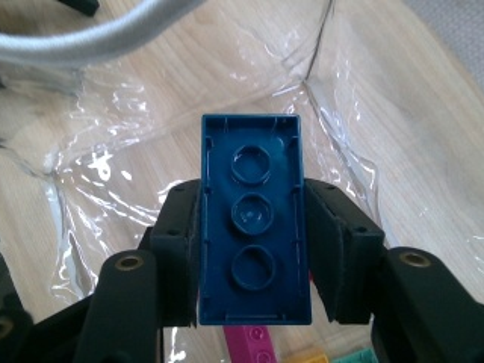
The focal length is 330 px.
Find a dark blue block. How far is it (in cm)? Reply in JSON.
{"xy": [253, 274], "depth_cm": 9.3}
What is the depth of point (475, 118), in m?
0.265
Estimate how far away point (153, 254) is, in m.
0.071
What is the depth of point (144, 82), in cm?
29.2
